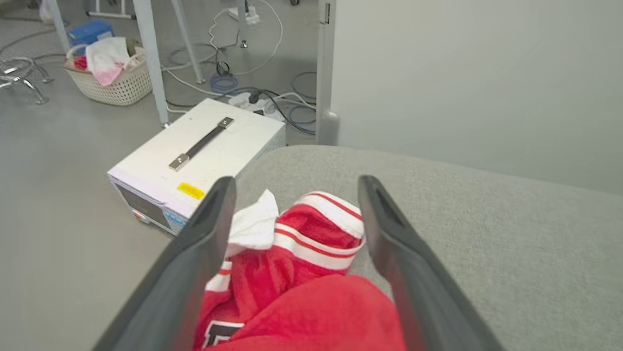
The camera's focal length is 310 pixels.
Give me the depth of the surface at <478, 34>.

I'd estimate 46.3 centimetres.

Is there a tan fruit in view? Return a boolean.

False

